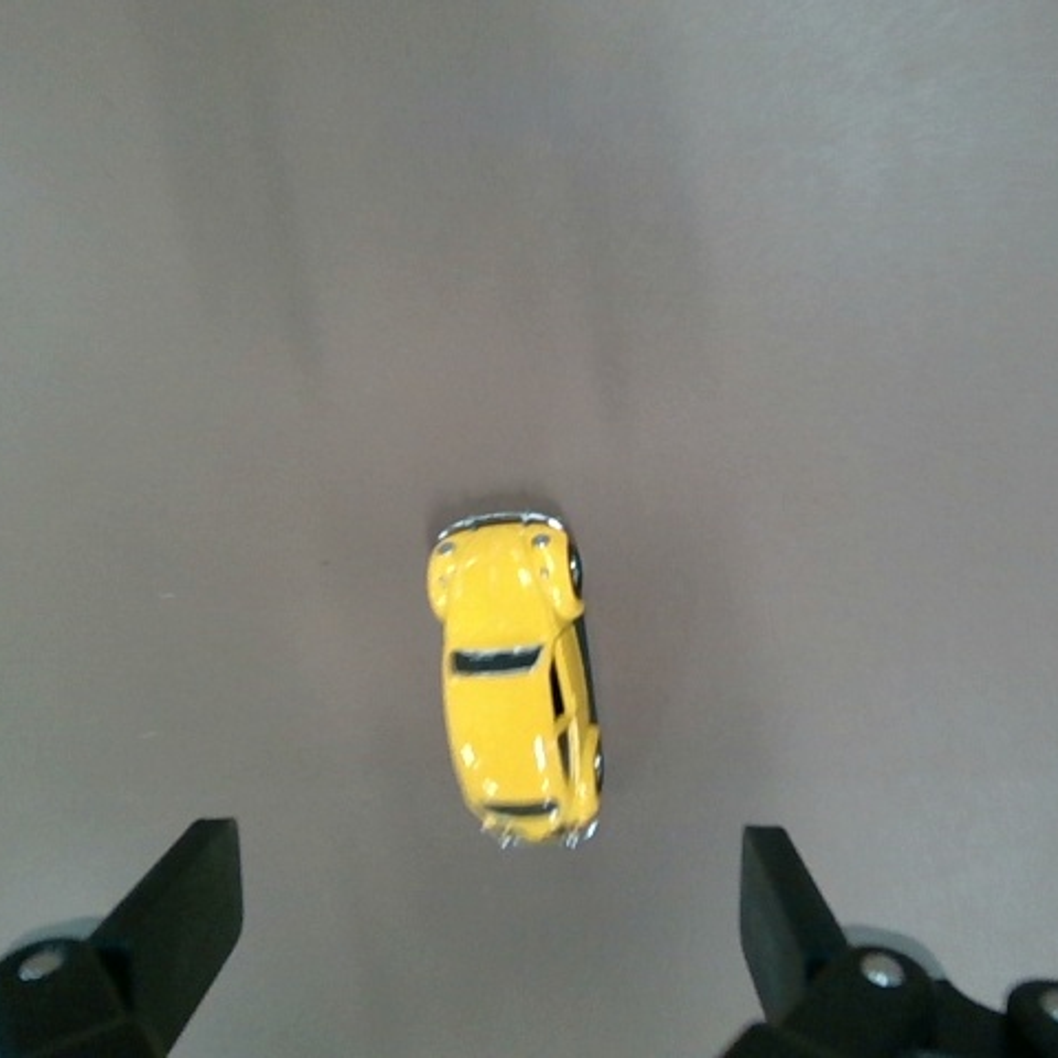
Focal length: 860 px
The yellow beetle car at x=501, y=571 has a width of five centimetres.
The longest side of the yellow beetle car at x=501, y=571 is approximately eleven centimetres.
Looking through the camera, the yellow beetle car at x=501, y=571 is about twenty-six centimetres away.
